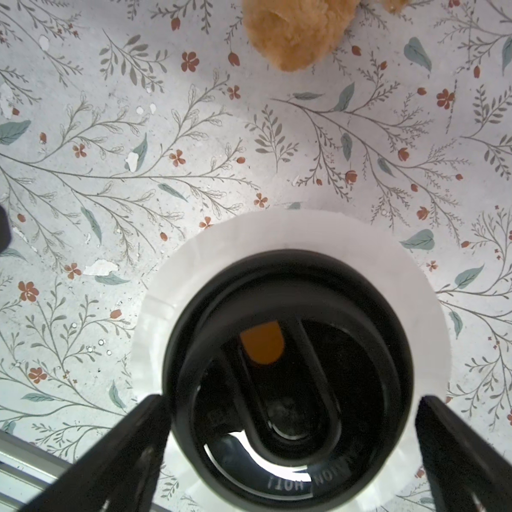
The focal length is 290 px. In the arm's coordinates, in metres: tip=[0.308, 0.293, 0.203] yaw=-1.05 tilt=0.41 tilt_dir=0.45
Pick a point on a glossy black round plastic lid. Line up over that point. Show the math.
Glossy black round plastic lid: pixel (310, 452)
Going straight down, the gripper lands at: (292, 401)
Offset right in the image ≈ 0.007 m
Offset up in the image ≈ -0.016 m
Image right, in the arm's axes = (cos(yaw), sin(yaw)) = (cos(-1.05), sin(-1.05)) = (0.498, -0.867)
Image up, in the arm's axes = (-sin(yaw), cos(yaw)) = (0.867, 0.498)
Move = offset right · image right + offset up · image up = 0.007 · (0.498, -0.867) + (-0.016) · (0.867, 0.498) = (-0.010, -0.014) m
Target = tip + move = (0.308, 0.293) + (-0.010, -0.014) = (0.298, 0.279) m
Distance to move = √((-0.010)² + (-0.014)²) = 0.017 m
Already lined up (within 0.02 m)? 0.017 < 0.02, so yes
